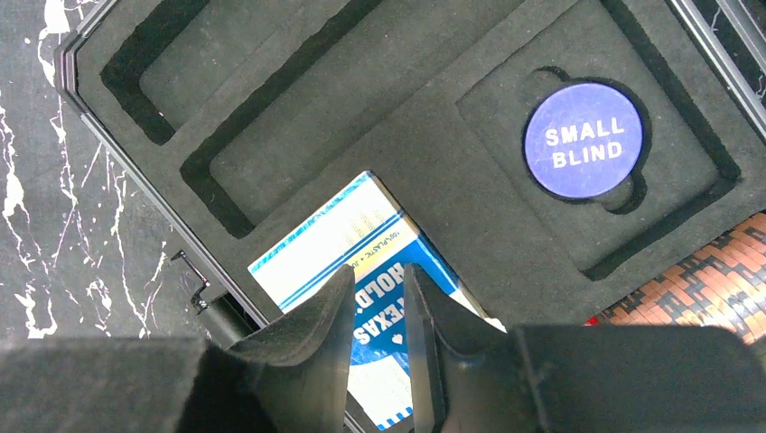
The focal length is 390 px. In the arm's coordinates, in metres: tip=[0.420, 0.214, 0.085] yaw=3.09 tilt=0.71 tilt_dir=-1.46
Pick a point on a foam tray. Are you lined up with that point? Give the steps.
Foam tray: pixel (406, 135)
Where the gripper would land, going straight down: (379, 268)
Offset right in the image ≈ 0.009 m
Offset up in the image ≈ 0.050 m
Image right, in the arm's axes = (cos(yaw), sin(yaw)) = (cos(3.09), sin(3.09)) = (-0.999, 0.052)
Image up, in the arm's axes = (-sin(yaw), cos(yaw)) = (-0.052, -0.999)
Move = offset right × image right + offset up × image up = 0.009 × (-0.999, 0.052) + 0.050 × (-0.052, -0.999) = (-0.012, -0.049) m
Target = tip + move = (0.420, 0.214) + (-0.012, -0.049) = (0.408, 0.165) m
Length of the move = √((-0.012)² + (-0.049)²) = 0.050 m
Lined up (within 0.02 m)? 0.050 ≥ 0.02, so no
